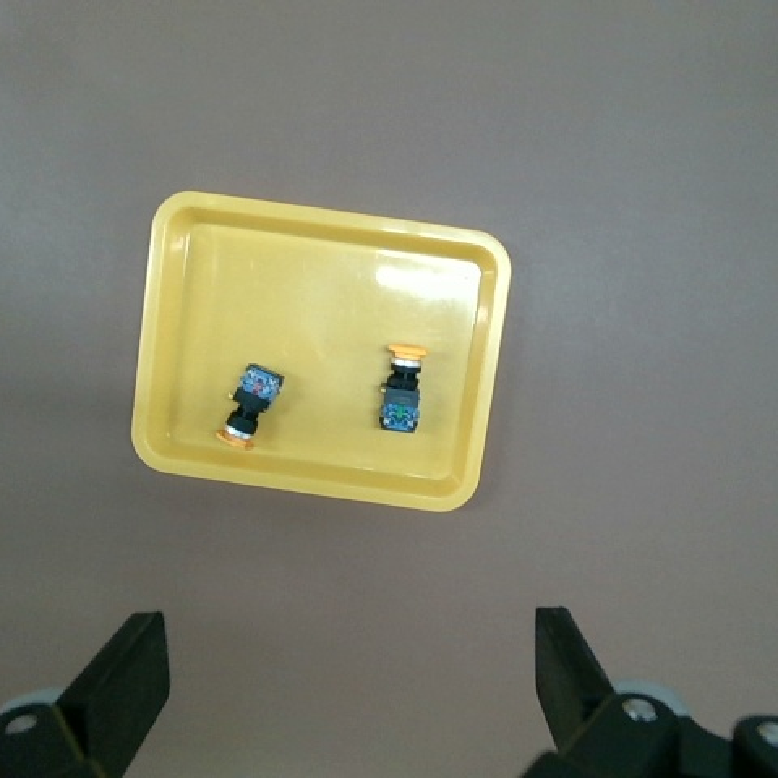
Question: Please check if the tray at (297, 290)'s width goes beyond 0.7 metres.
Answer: nope

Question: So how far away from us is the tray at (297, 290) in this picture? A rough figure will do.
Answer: 0.60 metres

